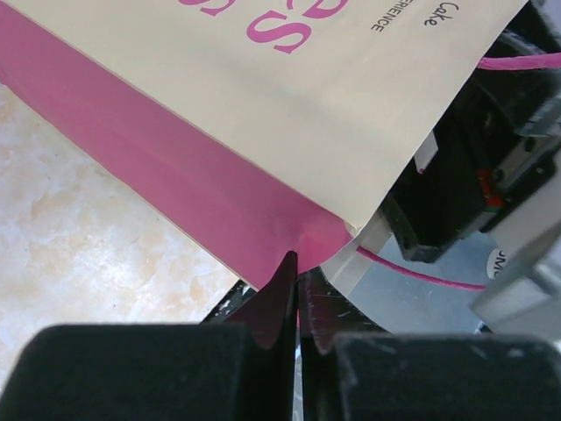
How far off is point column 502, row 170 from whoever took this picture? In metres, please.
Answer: 0.154 metres
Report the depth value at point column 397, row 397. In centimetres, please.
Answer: 2.9 centimetres
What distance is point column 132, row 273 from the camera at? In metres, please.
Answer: 0.342 metres
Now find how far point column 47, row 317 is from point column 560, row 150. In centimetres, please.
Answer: 35.3 centimetres
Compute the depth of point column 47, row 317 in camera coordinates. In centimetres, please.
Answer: 30.8 centimetres
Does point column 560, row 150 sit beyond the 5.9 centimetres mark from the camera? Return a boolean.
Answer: true
